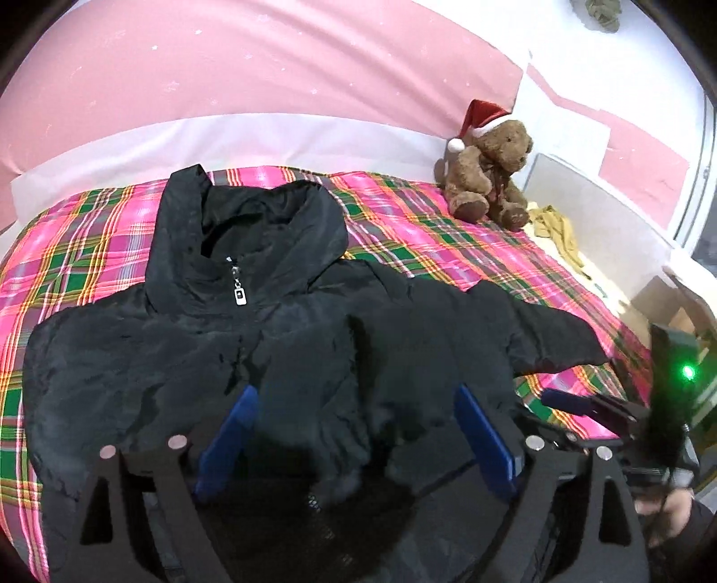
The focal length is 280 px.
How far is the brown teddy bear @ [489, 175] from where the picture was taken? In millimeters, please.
About 730 millimeters.

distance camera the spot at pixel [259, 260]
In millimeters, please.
About 288 millimeters.

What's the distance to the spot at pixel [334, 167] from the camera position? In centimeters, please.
About 72.4 centimeters.

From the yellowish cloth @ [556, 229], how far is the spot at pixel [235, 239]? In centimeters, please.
About 116.1 centimeters.

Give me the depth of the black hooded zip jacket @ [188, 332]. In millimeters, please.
About 219 millimeters.

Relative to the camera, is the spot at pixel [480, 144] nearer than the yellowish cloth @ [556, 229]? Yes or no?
Yes.

